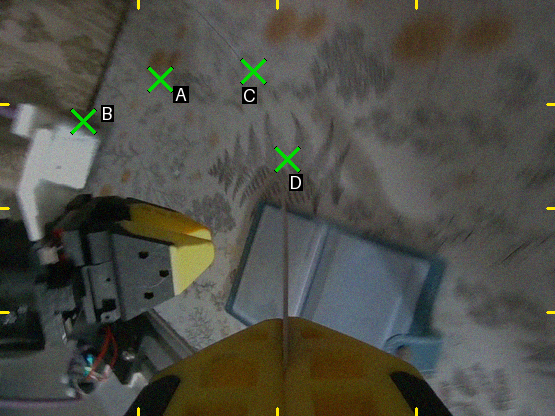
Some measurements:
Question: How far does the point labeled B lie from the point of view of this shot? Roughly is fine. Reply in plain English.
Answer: The point labeled B has a depth from the camera of 8 in.

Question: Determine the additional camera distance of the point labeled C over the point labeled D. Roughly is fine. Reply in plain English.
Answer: The difference in camera distance, the point labeled C minus the point labeled D, is 2 in.

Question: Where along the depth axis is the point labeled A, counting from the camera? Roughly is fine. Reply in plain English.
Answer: The camera's distance to the point labeled A comes out to 17 in.

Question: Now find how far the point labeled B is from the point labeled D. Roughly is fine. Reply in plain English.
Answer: The direct distance between the point labeled D and the point labeled B works out to 6 in.

